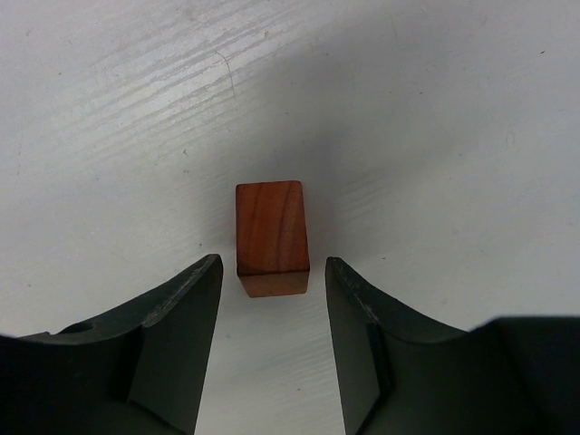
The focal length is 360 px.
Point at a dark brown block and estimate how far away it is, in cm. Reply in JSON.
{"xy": [270, 221], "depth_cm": 14.6}
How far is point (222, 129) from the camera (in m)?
0.15
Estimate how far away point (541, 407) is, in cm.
3.1
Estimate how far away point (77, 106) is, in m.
0.14
